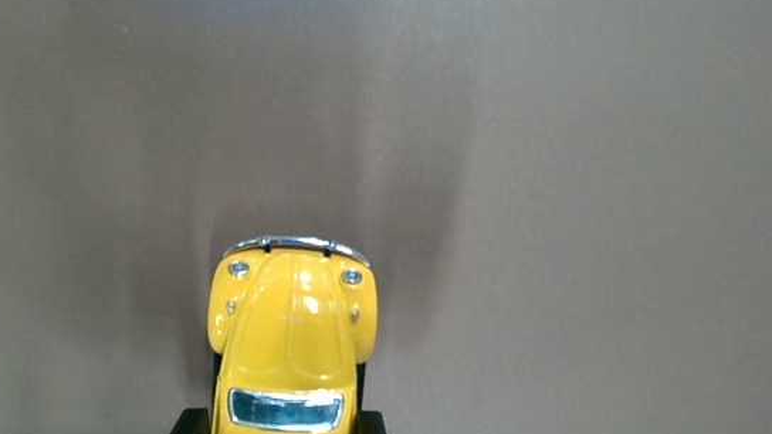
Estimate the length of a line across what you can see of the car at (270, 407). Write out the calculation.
Real span ≈ 3.7 cm
Opposite edges: (213, 406), (356, 409)
Span in the image = sqrt((356 - 213)^2 + (409 - 406)^2) = 143 px
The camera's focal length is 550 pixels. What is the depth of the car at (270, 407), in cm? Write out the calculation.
Distance from the camera = focal length * real span / span in the image = 550 * 3.7 / 143 = 14.2 cm
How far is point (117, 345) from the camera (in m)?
0.17
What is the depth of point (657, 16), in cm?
15.8
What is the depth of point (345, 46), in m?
0.16
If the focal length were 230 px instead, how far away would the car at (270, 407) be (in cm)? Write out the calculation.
Distance from the camera = focal length * real span / span in the image = 230 * 3.7 / 143 = 6.0 cm
